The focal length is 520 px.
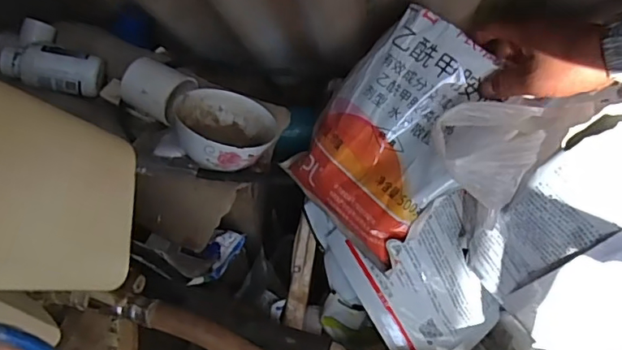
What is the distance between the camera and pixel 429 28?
50.5cm

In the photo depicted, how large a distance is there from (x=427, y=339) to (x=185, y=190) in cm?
31.9

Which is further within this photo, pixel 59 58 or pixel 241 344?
pixel 59 58

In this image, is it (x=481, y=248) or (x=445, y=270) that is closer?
(x=481, y=248)

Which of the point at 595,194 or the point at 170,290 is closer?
the point at 595,194

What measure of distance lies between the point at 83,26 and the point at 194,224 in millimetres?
407

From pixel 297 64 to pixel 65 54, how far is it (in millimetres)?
338

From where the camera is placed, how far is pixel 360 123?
528 millimetres

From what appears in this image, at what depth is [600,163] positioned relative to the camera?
1.148 feet

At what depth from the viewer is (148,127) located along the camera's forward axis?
2.320 ft

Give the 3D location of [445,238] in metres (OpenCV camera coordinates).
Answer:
(0.141, 0.066, 0.549)

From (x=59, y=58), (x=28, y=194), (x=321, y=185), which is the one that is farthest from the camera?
(x=59, y=58)

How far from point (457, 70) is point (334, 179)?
0.161m

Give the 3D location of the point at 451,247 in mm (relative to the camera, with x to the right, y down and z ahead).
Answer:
(148, 75, 548)

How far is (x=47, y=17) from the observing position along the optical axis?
31.62 inches

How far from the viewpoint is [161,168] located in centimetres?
61.8

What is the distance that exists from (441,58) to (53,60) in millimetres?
522

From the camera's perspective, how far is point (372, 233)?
0.492 metres

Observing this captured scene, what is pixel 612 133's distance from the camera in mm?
342

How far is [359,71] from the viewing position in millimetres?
553

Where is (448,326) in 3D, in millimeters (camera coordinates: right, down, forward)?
(138, 151, 528)

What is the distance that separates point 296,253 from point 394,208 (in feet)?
0.495

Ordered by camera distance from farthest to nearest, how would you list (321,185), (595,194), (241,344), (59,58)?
(59,58) > (321,185) > (595,194) > (241,344)
